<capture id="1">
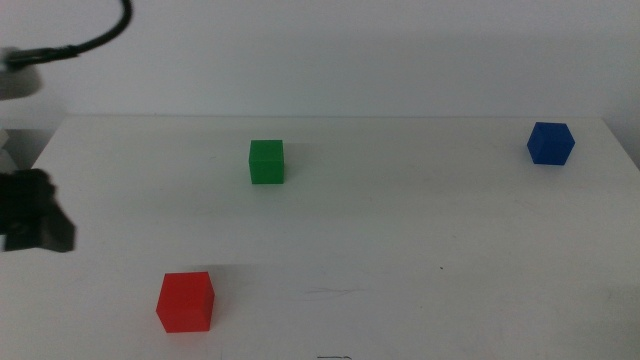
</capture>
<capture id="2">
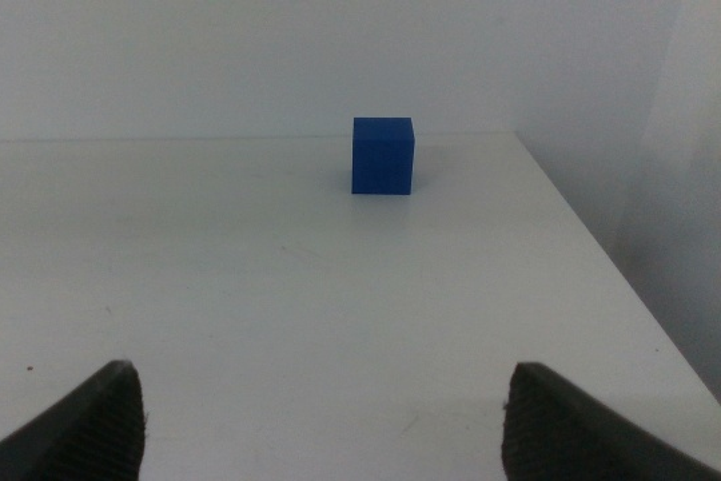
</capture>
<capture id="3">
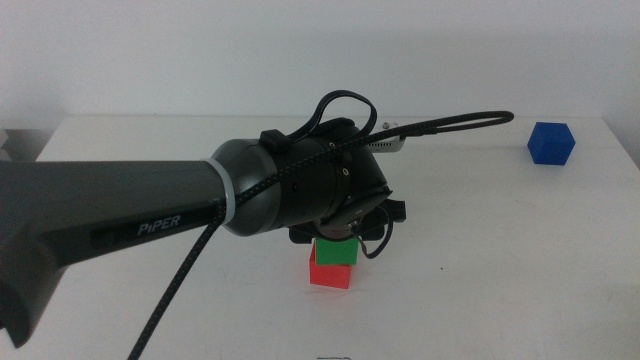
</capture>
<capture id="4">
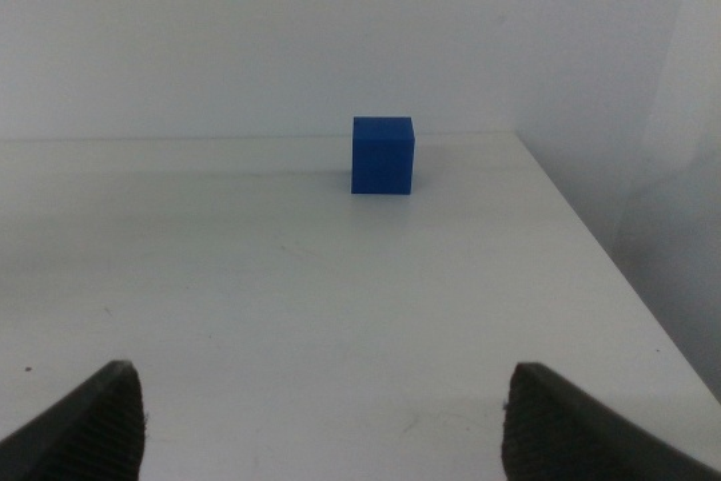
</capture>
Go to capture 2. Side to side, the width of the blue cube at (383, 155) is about 0.05 m.
